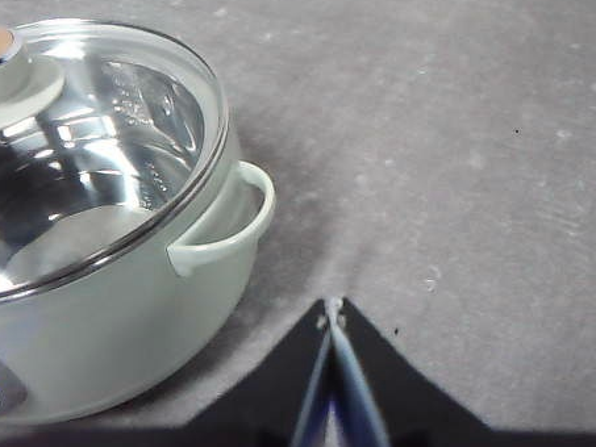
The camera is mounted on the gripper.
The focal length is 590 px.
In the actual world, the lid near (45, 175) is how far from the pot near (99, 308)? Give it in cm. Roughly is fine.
Taking depth into account, the lid near (45, 175) and the pot near (99, 308) are 20 cm apart.
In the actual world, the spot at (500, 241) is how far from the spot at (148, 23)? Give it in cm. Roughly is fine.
Taking depth into account, the spot at (500, 241) and the spot at (148, 23) are 48 cm apart.
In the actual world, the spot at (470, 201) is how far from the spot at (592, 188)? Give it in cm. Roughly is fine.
Taking depth into account, the spot at (470, 201) and the spot at (592, 188) are 10 cm apart.
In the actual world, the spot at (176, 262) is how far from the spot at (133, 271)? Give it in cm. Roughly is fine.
Taking depth into account, the spot at (176, 262) and the spot at (133, 271) are 2 cm apart.
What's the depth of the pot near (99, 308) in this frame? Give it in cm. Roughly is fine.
The camera is separated from the pot near (99, 308) by 30 cm.
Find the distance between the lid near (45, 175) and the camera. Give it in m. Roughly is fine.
Seen from the camera, the lid near (45, 175) lies at a depth of 0.45 m.
